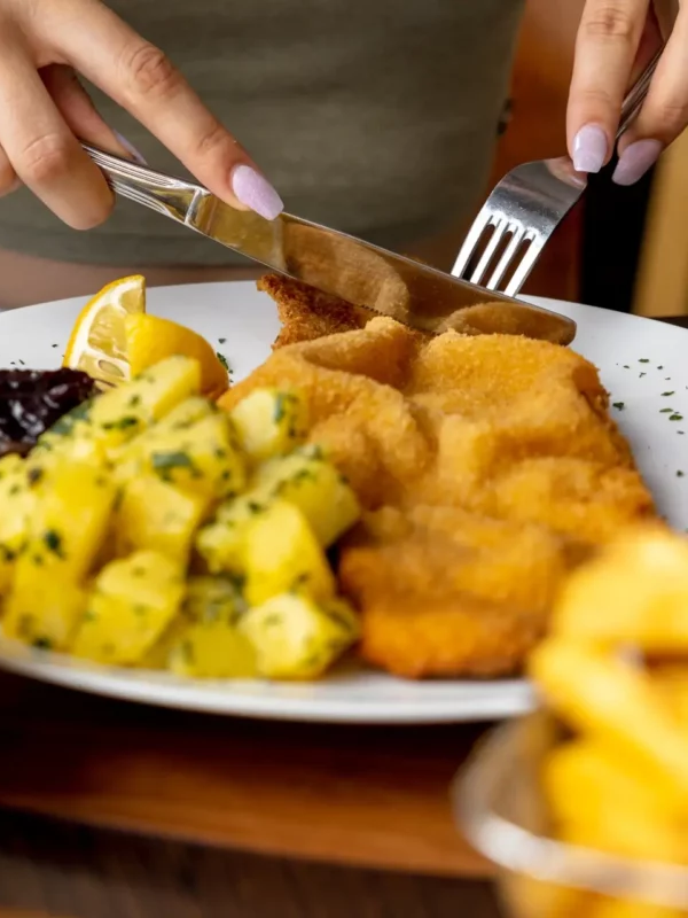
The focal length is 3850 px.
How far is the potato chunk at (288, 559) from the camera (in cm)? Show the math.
Endpoints: (277, 501), (277, 596)
Physical span ≈ 2.3 cm
Span in the image = 596 - 501 = 95 px
Distance = focal length × physical span / span in the image = 3850 × 2.3 / 95 = 93.2 cm
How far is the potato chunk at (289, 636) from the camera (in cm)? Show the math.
Endpoints: (241, 632), (354, 632)
Physical span ≈ 2.8 cm
Span in the image = 354 - 241 = 113 px
Distance = focal length × physical span / span in the image = 3850 × 2.8 / 113 = 95.4 cm
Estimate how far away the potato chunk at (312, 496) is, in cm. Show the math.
Endpoints: (273, 457), (345, 532)
Physical span ≈ 2.6 cm
Span in the image = √((345 - 273)² + (532 - 457)²) = 104 px
Distance = focal length × physical span / span in the image = 3850 × 2.6 / 104 = 96.2 cm
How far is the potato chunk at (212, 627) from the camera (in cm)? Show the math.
Endpoints: (211, 575), (211, 678)
Physical span ≈ 2.5 cm
Span in the image = 678 - 575 = 103 px
Distance = focal length × physical span / span in the image = 3850 × 2.5 / 103 = 93.4 cm
